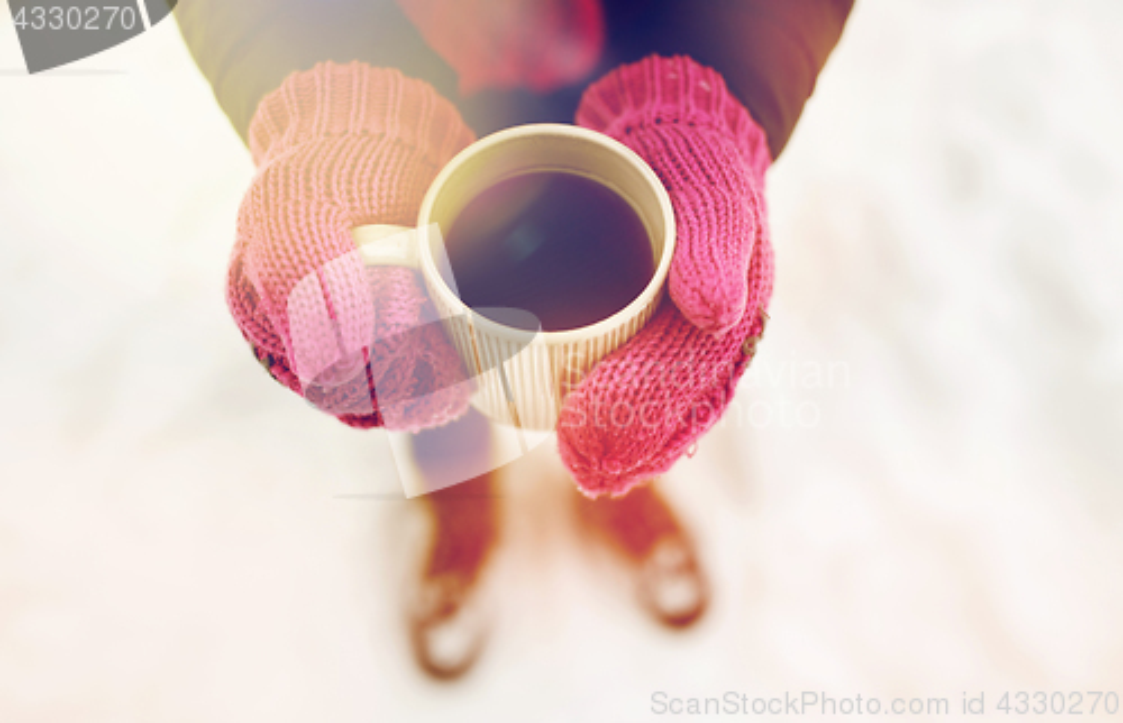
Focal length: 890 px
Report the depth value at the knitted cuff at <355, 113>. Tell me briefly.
The knitted cuff at <355, 113> sits 34.8 cm from the camera.

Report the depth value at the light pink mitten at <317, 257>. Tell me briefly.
The light pink mitten at <317, 257> sits 31.3 cm from the camera.

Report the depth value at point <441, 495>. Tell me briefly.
Point <441, 495> sits 47.8 cm from the camera.

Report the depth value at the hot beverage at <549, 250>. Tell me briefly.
The hot beverage at <549, 250> sits 33.6 cm from the camera.

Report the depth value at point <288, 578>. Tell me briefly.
Point <288, 578> sits 45.7 cm from the camera.

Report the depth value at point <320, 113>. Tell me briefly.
Point <320, 113> sits 34.7 cm from the camera.

